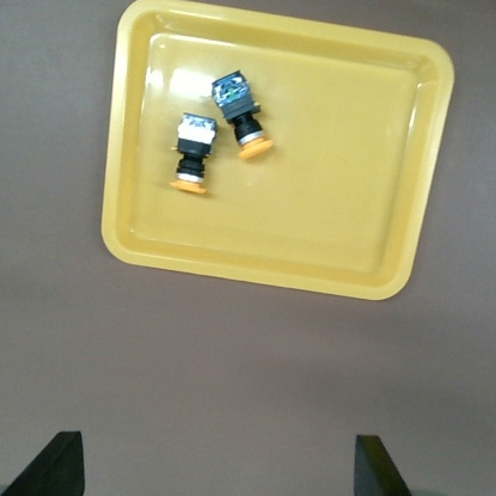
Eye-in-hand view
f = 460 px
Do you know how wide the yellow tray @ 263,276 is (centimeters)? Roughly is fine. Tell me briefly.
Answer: The yellow tray @ 263,276 is roughly 34 cm across.
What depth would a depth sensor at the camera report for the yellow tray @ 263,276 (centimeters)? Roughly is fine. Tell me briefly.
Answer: The yellow tray @ 263,276 is at a depth of 51 cm.
